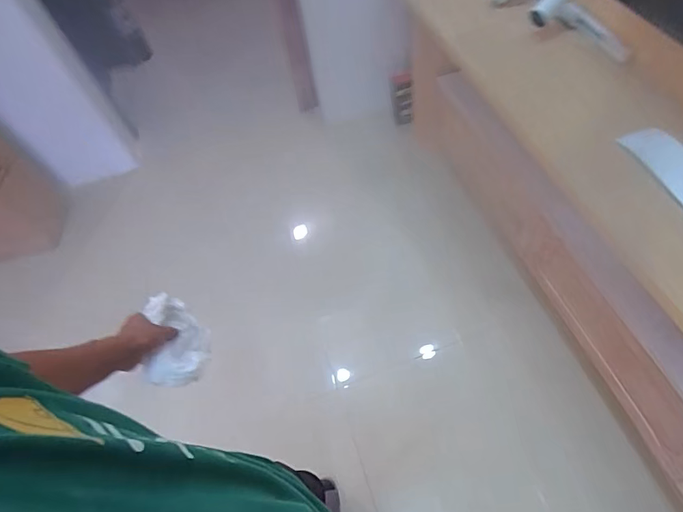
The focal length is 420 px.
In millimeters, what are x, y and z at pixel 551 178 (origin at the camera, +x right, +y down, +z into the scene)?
(634, -233, 1203)

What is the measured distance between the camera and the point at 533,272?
1321 millimetres

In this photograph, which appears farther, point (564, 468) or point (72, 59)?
point (72, 59)

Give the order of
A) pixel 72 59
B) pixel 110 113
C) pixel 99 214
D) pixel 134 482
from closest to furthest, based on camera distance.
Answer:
pixel 134 482 → pixel 72 59 → pixel 110 113 → pixel 99 214

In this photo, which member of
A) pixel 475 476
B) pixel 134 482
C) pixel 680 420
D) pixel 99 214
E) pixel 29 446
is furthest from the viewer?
pixel 99 214

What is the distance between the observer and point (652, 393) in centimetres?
100.1

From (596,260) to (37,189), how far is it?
1970 mm

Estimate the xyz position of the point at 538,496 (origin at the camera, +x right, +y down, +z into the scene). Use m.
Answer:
(0.607, 0.737, 1.231)

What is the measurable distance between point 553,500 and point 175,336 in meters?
1.19

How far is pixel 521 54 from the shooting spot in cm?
125.6

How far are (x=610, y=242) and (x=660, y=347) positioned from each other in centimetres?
28.9

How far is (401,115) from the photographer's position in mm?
2081

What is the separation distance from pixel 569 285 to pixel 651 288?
10.17 inches

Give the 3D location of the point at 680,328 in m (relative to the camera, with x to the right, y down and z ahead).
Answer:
(0.775, 0.164, 0.887)

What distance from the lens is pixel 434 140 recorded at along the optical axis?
71.63 inches

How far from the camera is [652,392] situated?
39.43 inches

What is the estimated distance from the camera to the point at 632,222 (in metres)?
1.00

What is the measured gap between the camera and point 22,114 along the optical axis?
5.775 feet

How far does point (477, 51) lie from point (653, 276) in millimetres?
901

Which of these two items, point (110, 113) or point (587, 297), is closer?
point (587, 297)

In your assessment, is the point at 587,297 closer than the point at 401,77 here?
Yes

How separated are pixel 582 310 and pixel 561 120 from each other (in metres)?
0.56

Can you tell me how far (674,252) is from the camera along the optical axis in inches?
35.84
